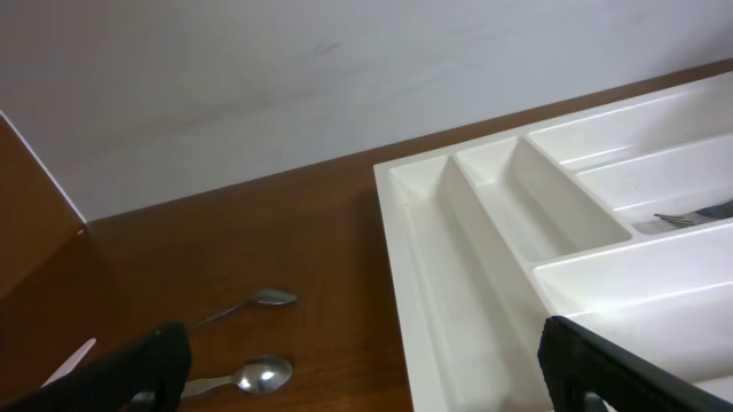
Of the point at 698,33 and the point at 603,388, which has the smaller depth?
point at 603,388
The point at 254,168 nearer to the lens than the point at 160,341?
No
Checking: how far is the point at 624,47 from my camera right now? (in centimeters) Just the number.
55.3
the camera and the point at 323,60 more than 22 cm apart?
Yes
